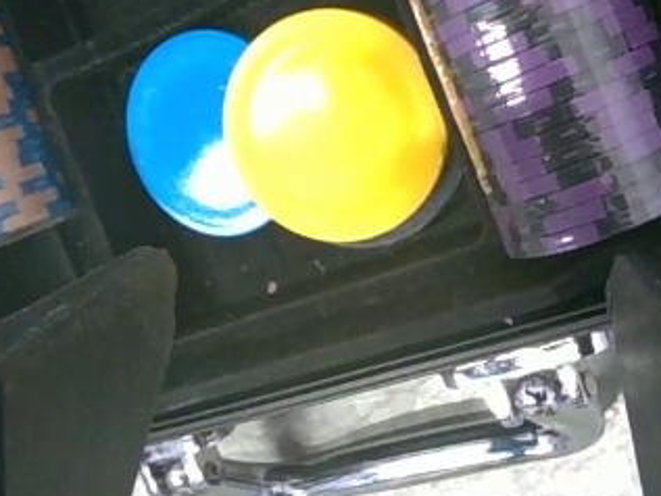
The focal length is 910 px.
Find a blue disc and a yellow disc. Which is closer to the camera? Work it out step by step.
Blue disc: at (176, 138), depth ≈ 21.7 cm
Yellow disc: at (336, 132), depth ≈ 19.1 cm
Compare the depths: 19.1 < 21.7
Closer to the camera: yellow disc
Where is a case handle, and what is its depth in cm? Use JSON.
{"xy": [545, 386], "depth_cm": 17.3}
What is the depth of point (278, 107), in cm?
19.3
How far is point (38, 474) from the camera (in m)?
0.098
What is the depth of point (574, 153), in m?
0.149
